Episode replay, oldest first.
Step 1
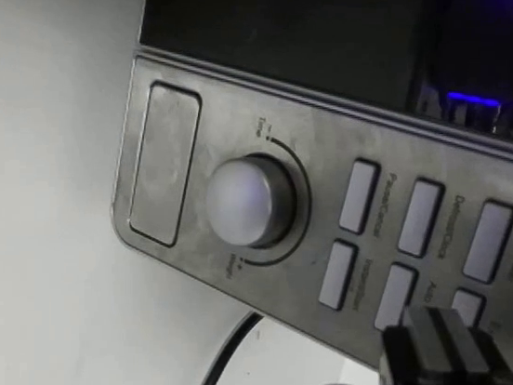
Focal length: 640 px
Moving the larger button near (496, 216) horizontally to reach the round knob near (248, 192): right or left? Left
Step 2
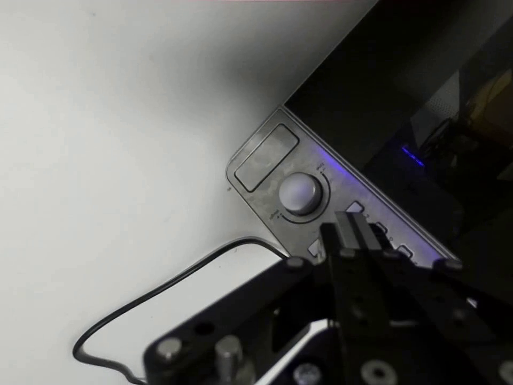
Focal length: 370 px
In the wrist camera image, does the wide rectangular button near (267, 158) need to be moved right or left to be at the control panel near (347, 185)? Right
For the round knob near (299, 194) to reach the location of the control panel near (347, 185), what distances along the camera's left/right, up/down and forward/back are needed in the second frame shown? 3.4 cm to the right; 0.6 cm up; 0.3 cm back
